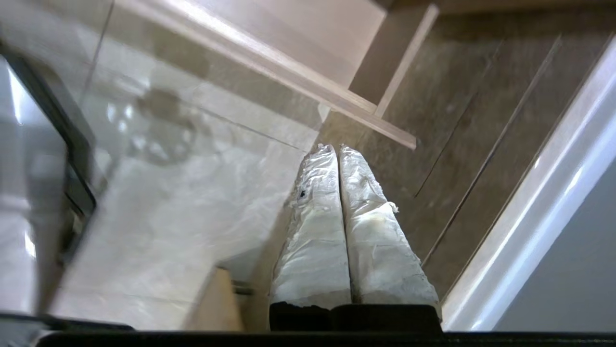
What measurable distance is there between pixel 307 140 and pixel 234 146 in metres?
0.213

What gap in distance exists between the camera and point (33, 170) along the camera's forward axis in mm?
505

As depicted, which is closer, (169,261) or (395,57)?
(395,57)

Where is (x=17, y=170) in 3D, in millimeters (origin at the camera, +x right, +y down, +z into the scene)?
(-468, -6, 499)

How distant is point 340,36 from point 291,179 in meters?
0.466

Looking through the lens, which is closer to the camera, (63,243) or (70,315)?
(63,243)

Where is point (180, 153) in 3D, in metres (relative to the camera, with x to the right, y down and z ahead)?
(-0.335, -0.053, 0.809)

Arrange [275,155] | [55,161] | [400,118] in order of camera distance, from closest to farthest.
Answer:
[55,161] → [400,118] → [275,155]

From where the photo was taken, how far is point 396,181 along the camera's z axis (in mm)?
639

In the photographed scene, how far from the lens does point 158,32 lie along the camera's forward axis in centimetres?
67.6

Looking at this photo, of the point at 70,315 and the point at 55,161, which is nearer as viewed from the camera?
the point at 55,161

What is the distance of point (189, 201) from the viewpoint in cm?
86.8

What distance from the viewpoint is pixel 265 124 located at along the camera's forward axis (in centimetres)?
86.1

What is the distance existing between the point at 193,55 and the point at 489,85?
61.2 centimetres

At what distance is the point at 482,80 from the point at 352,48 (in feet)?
0.797

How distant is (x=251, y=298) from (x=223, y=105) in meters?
0.608

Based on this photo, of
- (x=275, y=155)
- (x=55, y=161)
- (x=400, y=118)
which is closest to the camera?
(x=55, y=161)

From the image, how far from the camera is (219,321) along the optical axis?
2.850 feet

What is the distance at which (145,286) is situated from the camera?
906mm

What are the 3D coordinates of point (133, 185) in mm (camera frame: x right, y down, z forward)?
(-450, 28, 796)

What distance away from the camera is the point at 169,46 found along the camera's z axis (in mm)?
691

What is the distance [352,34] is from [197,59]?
1.193 feet

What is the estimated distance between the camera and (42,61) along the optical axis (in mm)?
636
